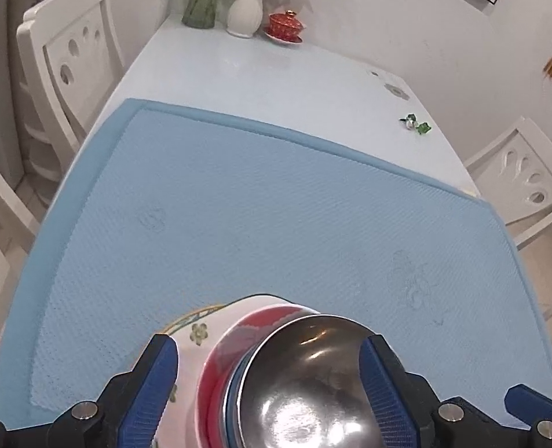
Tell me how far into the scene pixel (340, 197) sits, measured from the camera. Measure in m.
0.491
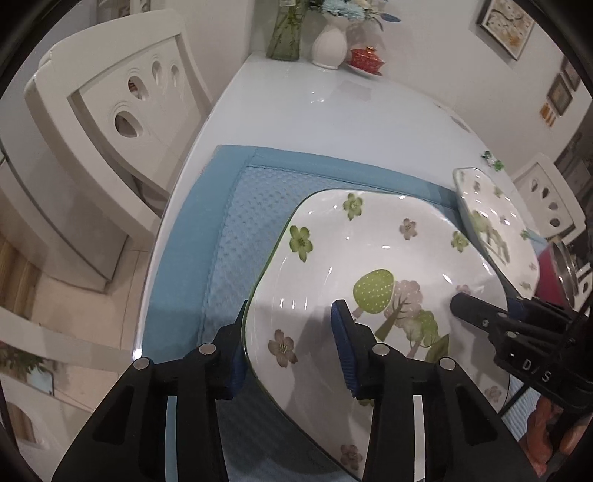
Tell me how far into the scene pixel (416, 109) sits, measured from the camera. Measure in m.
0.431
